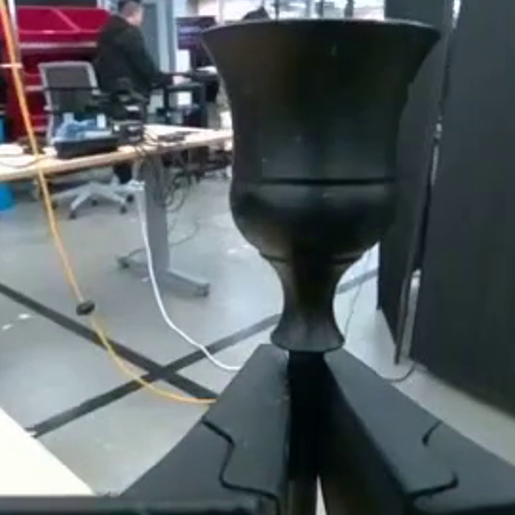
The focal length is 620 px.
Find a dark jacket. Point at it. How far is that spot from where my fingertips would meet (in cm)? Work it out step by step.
Where the fingertips would meet: at (298, 369), depth ≈ 10.9 cm
Dark jacket: at (124, 59), depth ≈ 461.9 cm
Ahead = object depth - fingertip depth = 461.9 - 10.9 = 451.0 cm
Right of the fingertips ≈ -86.9 cm
Down from the fingertips ≈ -156.0 cm
Distance = √(ahead² + right² + down²) = √(451.0² + (-86.9)² + (-156.0)²) = 485.1 cm
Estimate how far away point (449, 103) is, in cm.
206.4
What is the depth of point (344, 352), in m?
0.099
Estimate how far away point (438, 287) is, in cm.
223.1
